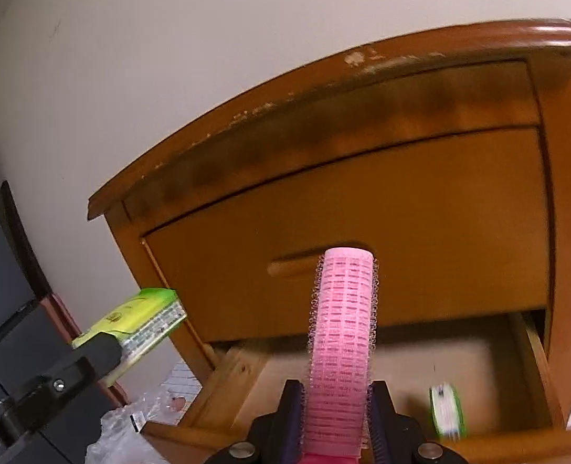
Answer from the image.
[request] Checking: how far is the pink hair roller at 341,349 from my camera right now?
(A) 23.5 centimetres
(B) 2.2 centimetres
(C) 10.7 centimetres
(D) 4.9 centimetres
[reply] C
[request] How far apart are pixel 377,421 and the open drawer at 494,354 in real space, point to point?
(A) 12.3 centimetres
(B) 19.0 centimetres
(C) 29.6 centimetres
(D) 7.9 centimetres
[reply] C
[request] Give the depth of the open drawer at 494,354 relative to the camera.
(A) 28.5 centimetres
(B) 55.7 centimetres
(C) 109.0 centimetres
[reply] A
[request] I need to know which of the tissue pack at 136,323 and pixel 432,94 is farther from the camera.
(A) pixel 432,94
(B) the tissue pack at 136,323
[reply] A
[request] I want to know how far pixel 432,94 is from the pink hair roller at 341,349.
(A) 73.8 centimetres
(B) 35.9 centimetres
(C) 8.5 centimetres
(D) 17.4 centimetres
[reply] D
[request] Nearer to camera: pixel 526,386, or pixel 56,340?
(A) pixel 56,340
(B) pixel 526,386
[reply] B
